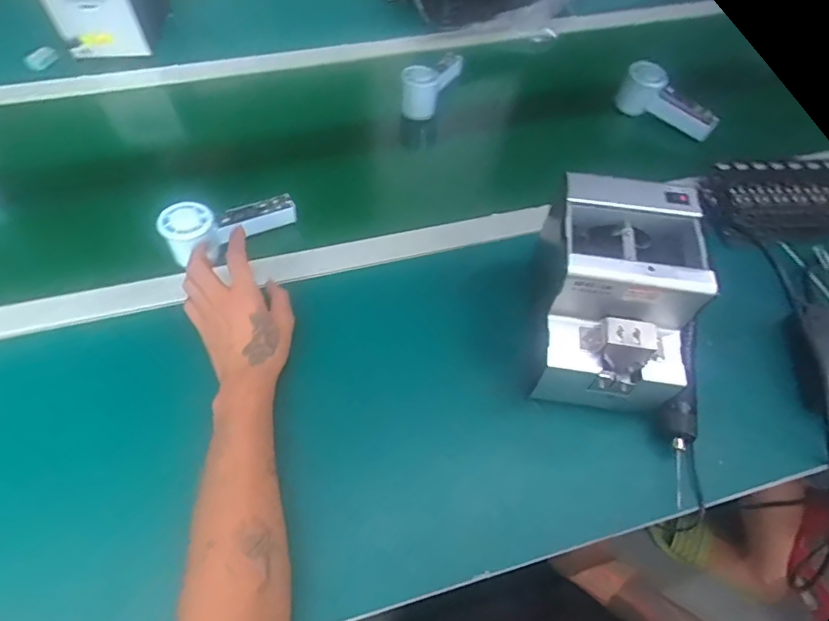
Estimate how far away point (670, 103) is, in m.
0.665
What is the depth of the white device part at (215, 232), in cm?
57.5
